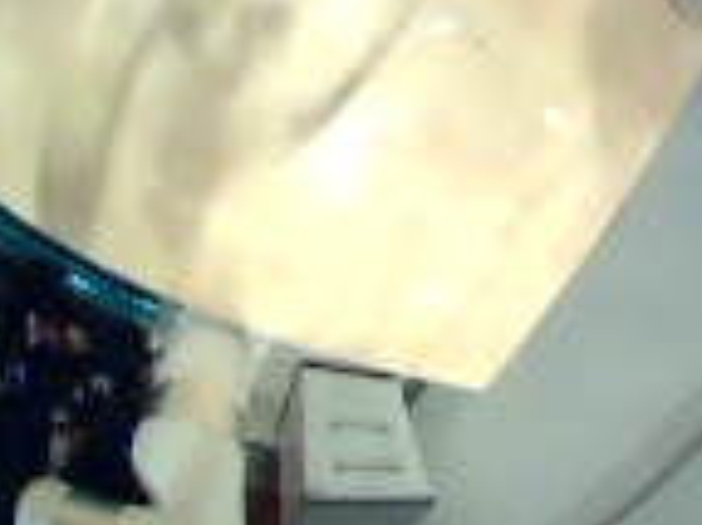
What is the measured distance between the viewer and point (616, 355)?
0.697m

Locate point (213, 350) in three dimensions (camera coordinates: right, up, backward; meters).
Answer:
(-0.134, -0.086, -0.363)

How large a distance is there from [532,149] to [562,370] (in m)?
0.745

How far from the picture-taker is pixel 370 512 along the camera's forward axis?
1014 mm

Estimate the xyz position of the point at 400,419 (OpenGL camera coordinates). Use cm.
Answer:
(14.8, -55.8, -128.1)

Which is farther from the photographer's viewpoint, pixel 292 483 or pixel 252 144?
pixel 292 483

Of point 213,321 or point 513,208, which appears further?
point 213,321

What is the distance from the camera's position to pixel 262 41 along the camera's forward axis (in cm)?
26.0

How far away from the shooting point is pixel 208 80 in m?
0.274

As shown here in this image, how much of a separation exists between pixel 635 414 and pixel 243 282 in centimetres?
79.5

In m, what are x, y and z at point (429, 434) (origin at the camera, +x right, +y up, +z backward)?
(0.249, -0.624, -1.272)

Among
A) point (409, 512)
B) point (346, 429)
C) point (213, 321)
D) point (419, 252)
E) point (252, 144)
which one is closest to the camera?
point (252, 144)

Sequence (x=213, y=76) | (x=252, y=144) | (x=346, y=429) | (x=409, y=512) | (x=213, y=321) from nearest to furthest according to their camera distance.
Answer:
(x=213, y=76), (x=252, y=144), (x=213, y=321), (x=409, y=512), (x=346, y=429)

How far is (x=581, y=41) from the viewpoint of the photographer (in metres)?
0.256

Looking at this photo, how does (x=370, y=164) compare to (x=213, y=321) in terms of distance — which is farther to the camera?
(x=213, y=321)

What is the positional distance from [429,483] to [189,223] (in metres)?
1.226

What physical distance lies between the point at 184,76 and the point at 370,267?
23.7cm

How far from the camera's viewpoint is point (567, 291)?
88.2cm

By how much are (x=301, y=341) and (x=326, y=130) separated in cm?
22.6

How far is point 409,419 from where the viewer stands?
4.592 feet

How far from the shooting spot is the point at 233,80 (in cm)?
27.5

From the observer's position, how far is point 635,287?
0.687 meters

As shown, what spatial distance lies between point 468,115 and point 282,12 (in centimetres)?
17.9
